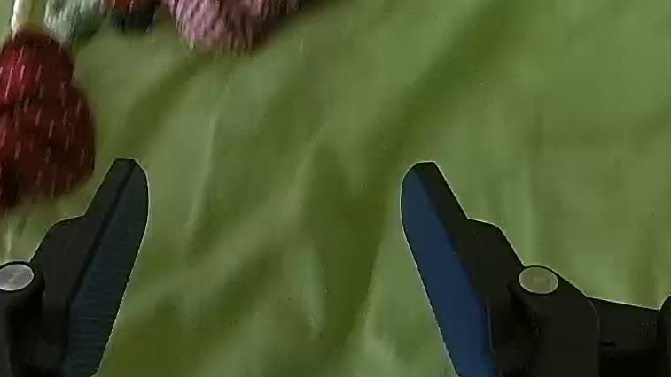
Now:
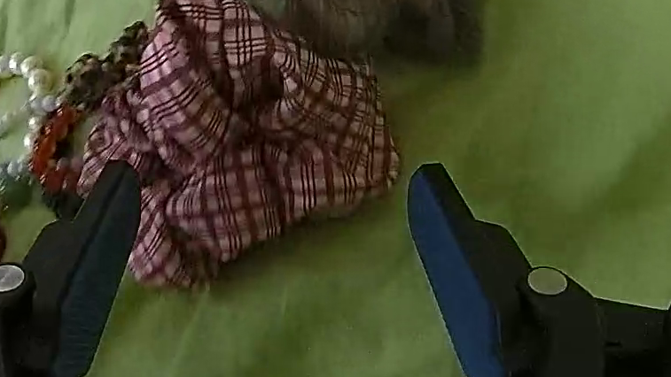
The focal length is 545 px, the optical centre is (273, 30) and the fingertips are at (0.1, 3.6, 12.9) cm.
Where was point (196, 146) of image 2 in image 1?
out of view
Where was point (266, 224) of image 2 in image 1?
out of view
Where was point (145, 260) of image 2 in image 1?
[197, 28]
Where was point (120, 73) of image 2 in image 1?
out of view
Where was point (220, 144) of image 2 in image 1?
out of view
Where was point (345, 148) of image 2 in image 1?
out of view
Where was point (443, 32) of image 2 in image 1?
out of view
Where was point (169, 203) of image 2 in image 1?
out of view
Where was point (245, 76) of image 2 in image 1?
out of view
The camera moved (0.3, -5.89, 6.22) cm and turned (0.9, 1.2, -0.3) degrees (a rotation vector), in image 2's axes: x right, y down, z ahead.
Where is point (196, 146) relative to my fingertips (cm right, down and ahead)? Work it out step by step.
Same point in image 1: out of view, so can't triangulate
Estimated depth ≈ 11.6 cm
Right of the camera = (x - centre x) × depth / focal length = (196 - 273) × 11.6 / 545 = -1.6 cm
Down from the camera = (y - centre y) × depth / focal length = (146 - 30) × 11.6 / 545 = 2.5 cm
From the fingertips = (right, down, depth) - fingertips = (-1.6, 2.5, 11.6) - (0.1, 3.6, 12.9) = (-1.7, -1.1, -1.3) cm
Between the fingers? maybe
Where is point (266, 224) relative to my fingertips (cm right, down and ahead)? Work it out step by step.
Same point in image 1: out of view, so can't triangulate
Estimated depth ≈ 12.4 cm
Right of the camera ≈ -0.2 cm
Down from the camera ≈ 4.6 cm
From the fingertips = (right, down, depth) - fingertips = (-0.2, 4.6, 12.4) - (0.1, 3.6, 12.9) = (-0.3, 1.0, -0.5) cm
Between the fingers? yes
